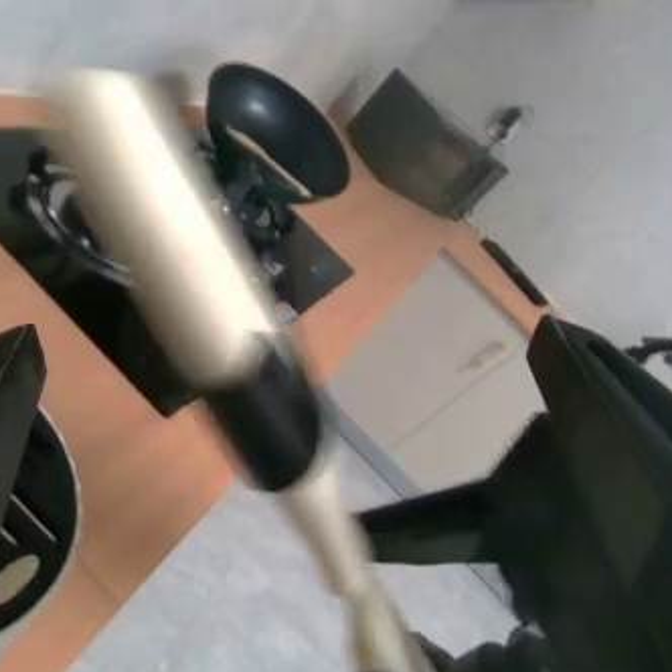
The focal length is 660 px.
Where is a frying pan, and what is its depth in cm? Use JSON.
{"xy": [294, 130], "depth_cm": 112.3}
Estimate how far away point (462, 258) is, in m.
1.668
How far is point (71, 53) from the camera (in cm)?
86.6
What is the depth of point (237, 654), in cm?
155.2
